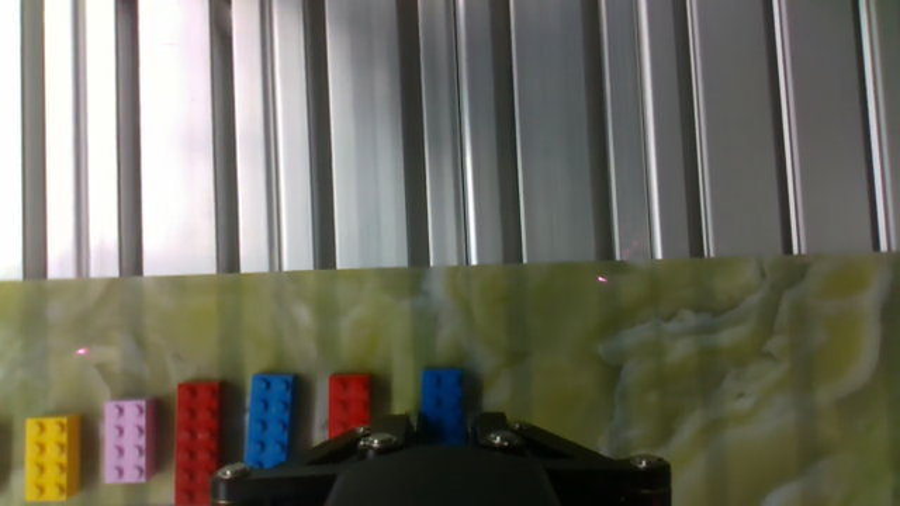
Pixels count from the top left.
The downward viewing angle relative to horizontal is 86 deg.
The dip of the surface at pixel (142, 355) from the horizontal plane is 0 deg.
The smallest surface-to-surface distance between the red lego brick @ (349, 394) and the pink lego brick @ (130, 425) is 3 inches.
